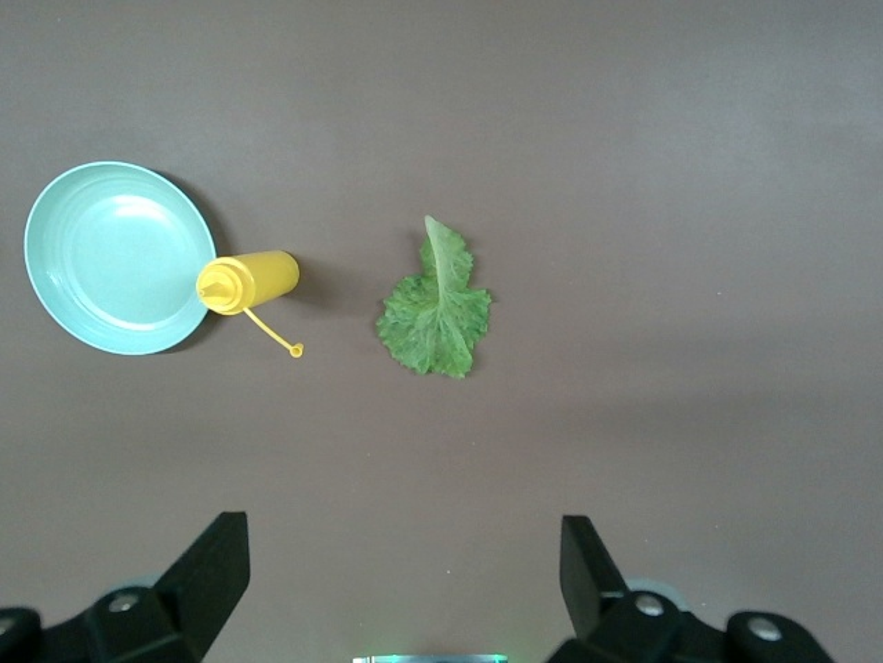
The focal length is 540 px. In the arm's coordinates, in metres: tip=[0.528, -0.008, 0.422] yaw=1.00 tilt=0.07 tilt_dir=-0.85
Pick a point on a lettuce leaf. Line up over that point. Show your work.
Lettuce leaf: at (433, 321)
Going straight down, the gripper lands at: (438, 320)
Gap right in the image ≈ -0.004 m
Gap up in the image ≈ 0.000 m
Image right, in the arm's axes = (cos(yaw), sin(yaw)) = (cos(1.00), sin(1.00)) = (0.540, 0.841)
Image up, in the arm's axes = (-sin(yaw), cos(yaw)) = (-0.841, 0.540)
Move = gap right × image right + gap up × image up = -0.004 × (0.540, 0.841) + 0.000 × (-0.841, 0.540) = (-0.002, -0.003) m
Target = tip + move = (0.528, -0.008) + (-0.002, -0.003) = (0.526, -0.011) m
Distance to move = √((-0.002)² + (-0.003)²) = 0.004 m
Lined up to begin with (within 0.02 m)? 0.004 < 0.02, so yes
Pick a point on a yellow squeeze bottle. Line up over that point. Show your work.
Yellow squeeze bottle: at (235, 283)
Going straight down, the gripper lands at: (438, 320)
Gap right in the image ≈ -0.159 m
Gap up in the image ≈ 0.053 m
Image right, in the arm's axes = (cos(yaw), sin(yaw)) = (cos(1.00), sin(1.00)) = (0.540, 0.841)
Image up, in the arm's axes = (-sin(yaw), cos(yaw)) = (-0.841, 0.540)
Move = gap right × image right + gap up × image up = -0.159 × (0.540, 0.841) + 0.053 × (-0.841, 0.540) = (-0.130, -0.105) m
Target = tip + move = (0.528, -0.008) + (-0.130, -0.105) = (0.398, -0.113) m
Distance to move = √((-0.130)² + (-0.105)²) = 0.167 m
Lined up to begin with (within 0.02 m)? 0.167 ≥ 0.02, so no
